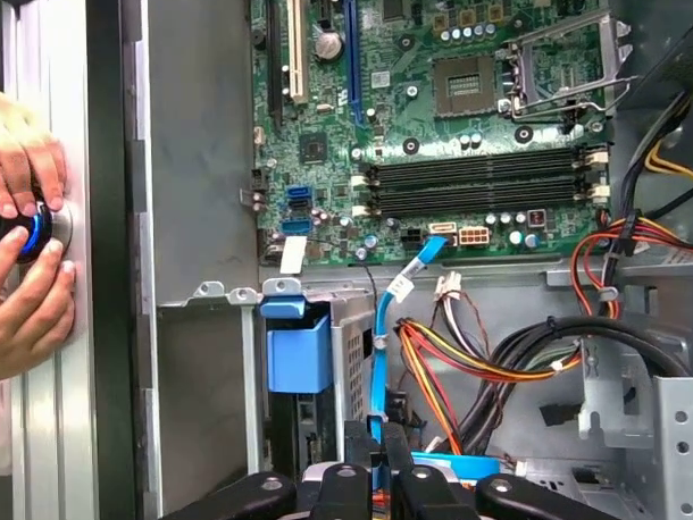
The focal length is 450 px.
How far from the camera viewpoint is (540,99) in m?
0.296

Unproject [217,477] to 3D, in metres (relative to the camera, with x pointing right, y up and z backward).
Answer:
(-0.077, -0.130, -0.264)

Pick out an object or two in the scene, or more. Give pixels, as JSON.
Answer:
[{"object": "blue data cable", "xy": [377, 345]}]

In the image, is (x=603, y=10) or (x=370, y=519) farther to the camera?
(x=603, y=10)

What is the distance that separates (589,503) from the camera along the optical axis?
0.251 metres

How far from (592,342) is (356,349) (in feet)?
0.439

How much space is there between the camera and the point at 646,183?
0.950ft

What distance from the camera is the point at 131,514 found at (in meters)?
0.184

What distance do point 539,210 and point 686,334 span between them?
116mm

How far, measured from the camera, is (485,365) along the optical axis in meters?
0.239

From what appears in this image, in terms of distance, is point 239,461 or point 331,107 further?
point 331,107

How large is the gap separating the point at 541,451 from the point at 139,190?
0.297 m

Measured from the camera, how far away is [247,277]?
1.097ft

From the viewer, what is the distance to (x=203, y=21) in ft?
0.963

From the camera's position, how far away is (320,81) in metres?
0.336

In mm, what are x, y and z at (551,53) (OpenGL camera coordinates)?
(135, 136, -297)

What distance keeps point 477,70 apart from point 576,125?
75 millimetres

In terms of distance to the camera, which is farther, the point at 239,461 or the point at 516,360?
the point at 239,461
